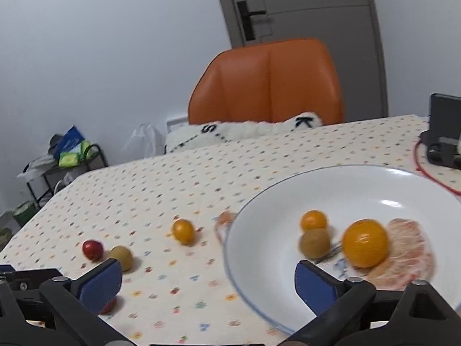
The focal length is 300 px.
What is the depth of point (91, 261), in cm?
31.8
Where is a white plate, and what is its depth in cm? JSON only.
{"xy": [279, 207], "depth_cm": 27.7}
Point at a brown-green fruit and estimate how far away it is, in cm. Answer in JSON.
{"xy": [315, 243], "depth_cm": 22.3}
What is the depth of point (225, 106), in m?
0.875
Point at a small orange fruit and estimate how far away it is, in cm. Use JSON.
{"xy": [313, 220], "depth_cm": 24.3}
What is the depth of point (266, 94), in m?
0.825
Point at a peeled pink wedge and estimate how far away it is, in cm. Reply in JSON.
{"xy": [410, 253], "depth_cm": 17.7}
